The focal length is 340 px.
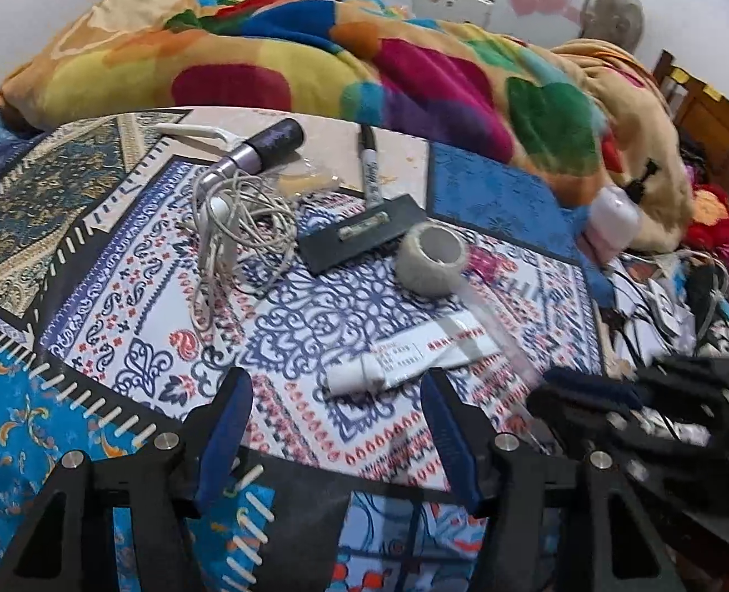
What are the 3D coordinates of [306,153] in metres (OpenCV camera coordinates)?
(-0.042, -0.107, 0.239)

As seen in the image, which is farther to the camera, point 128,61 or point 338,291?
point 128,61

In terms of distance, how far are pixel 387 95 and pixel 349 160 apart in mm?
140

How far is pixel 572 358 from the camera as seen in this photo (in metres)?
0.182

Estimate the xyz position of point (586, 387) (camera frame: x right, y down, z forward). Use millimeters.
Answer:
(102, 42, 128)

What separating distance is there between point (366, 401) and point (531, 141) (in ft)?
1.169

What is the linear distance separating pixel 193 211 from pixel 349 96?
222 millimetres

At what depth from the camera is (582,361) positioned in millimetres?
182

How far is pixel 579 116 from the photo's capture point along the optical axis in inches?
12.83

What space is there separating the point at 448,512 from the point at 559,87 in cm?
47.1

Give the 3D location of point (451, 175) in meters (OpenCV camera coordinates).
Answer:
(0.072, -0.096, 0.258)

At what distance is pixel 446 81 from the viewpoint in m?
0.312

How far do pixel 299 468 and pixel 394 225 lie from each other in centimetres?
13.6

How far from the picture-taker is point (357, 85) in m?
0.313

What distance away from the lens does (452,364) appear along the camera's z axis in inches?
6.45

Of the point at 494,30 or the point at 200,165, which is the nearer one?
the point at 200,165

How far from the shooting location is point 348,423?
5.52 inches

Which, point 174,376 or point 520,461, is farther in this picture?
point 174,376

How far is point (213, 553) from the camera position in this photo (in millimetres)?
96

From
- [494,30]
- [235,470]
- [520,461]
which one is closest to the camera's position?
[520,461]

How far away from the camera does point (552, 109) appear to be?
0.330 meters

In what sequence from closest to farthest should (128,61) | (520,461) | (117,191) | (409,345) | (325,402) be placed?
(520,461) → (325,402) → (409,345) → (117,191) → (128,61)

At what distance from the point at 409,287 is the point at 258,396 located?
0.096 meters
